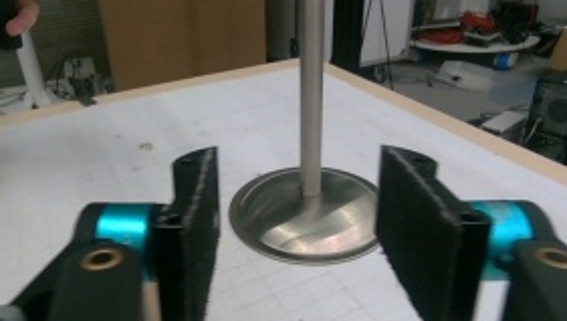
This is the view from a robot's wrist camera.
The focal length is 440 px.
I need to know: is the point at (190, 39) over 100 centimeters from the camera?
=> Yes
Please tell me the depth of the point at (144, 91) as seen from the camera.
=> 74.1 centimeters
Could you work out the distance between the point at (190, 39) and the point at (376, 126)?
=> 168.7 centimeters
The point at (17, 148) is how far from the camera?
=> 53.3 centimeters
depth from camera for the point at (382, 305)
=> 30.4 centimeters
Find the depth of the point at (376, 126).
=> 56.8 centimeters
